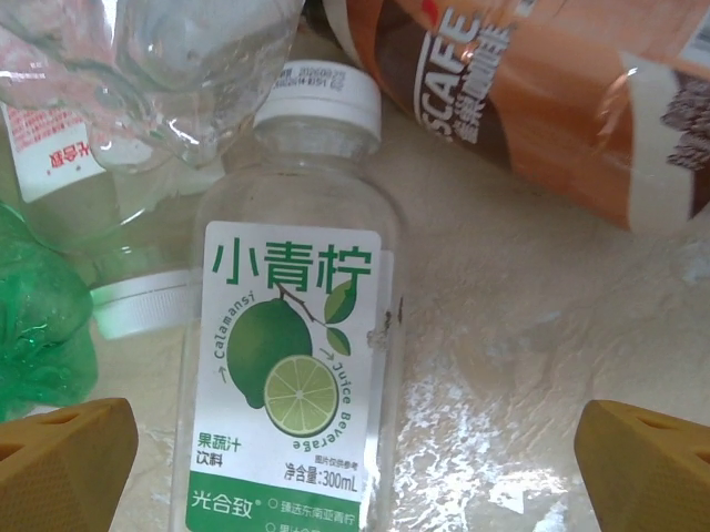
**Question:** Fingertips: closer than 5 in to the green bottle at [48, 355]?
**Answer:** yes

